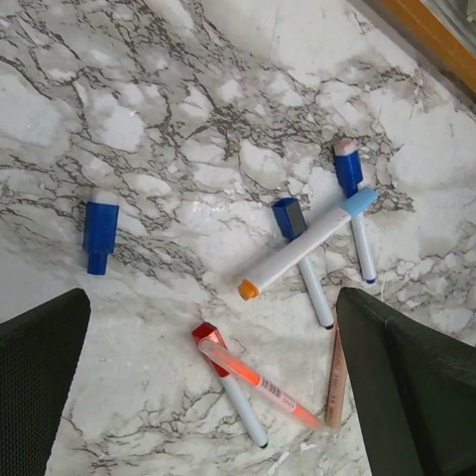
Is the white pen at (271,268) within a radius of 9in around the gripper fingertips? Reply YES or NO. YES.
How far should I advance the hand so its fingertips are level with the orange pen at (218,354)? Answer in a sentence. In the pointing direction, the distance still to close between the jaws and the orange pen at (218,354) is 0.9in.
Do I correct left or right to get aligned with the blue pen cap at (347,158)? Answer in a sentence. Relative to my fingers, the blue pen cap at (347,158) is on my right.
Along the direction of approach, how far does the blue pen cap at (347,158) lie ahead of the tips? Answer in a sentence. Counting only the direction the gripper points, the blue pen cap at (347,158) is ahead of the jaw tips by 5.8in.
What is the forward (approach-axis) distance from the jaw tips to the red cap at (206,331)? Answer in a sentence. Looking down the gripper's axis, the fingertips are behind the red cap at (206,331) by 1.5in.
For the red cap at (206,331), what's the left/right correction for the gripper? Answer in a sentence. The left/right displacement of the red cap at (206,331) relative to the tool tip is 0.3in left.
